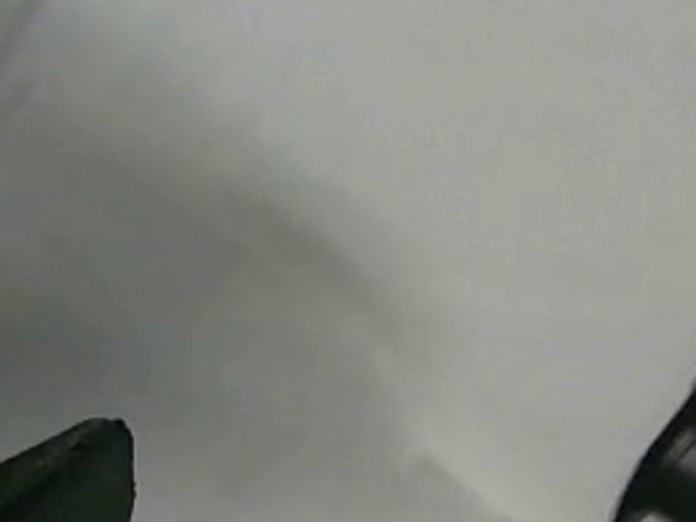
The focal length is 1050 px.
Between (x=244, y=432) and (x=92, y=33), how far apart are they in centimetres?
10.0

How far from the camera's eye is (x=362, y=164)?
0.792 feet

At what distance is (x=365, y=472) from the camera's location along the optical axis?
273 millimetres

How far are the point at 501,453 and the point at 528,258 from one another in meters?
0.06

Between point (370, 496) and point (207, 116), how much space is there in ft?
0.36

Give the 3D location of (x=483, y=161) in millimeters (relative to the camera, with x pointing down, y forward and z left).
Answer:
(-23, 248, -32)

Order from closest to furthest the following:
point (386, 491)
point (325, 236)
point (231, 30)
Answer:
point (231, 30), point (325, 236), point (386, 491)

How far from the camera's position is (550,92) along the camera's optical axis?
0.24 meters

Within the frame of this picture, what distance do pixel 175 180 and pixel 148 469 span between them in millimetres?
72

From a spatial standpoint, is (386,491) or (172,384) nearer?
(172,384)

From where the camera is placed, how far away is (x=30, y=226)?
0.755 ft

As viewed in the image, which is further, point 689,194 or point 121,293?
point 689,194

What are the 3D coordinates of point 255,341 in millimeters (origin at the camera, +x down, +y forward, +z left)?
(19, 251, 21)

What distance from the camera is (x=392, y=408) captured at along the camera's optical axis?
0.877 ft

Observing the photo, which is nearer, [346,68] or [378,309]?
[346,68]

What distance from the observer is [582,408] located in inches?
11.04

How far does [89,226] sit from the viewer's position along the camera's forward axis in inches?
9.16

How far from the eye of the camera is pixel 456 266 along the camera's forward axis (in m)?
0.26

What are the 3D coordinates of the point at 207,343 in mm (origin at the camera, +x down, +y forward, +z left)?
(20, 249, 32)

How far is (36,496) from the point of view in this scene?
0.396ft

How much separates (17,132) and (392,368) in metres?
0.10

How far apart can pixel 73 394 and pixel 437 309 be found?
88mm

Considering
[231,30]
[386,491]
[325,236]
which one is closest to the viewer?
[231,30]
